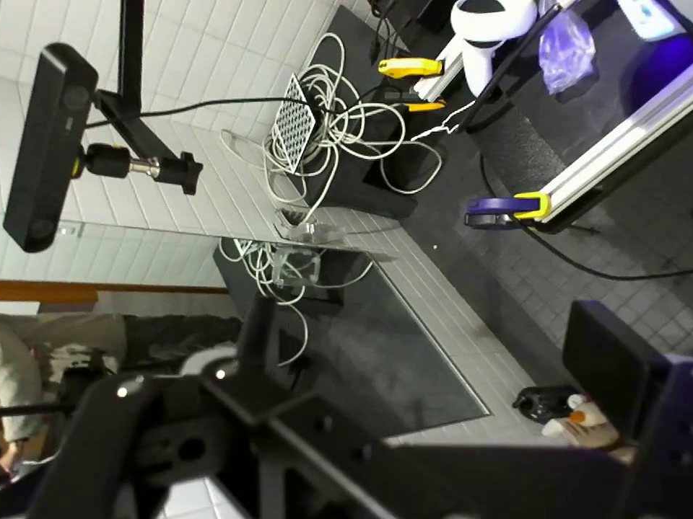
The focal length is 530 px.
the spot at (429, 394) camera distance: 1.7 m
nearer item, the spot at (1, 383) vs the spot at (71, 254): the spot at (1, 383)
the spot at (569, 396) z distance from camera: 1.5 m
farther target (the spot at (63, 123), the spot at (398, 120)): the spot at (398, 120)
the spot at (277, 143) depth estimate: 1.9 m
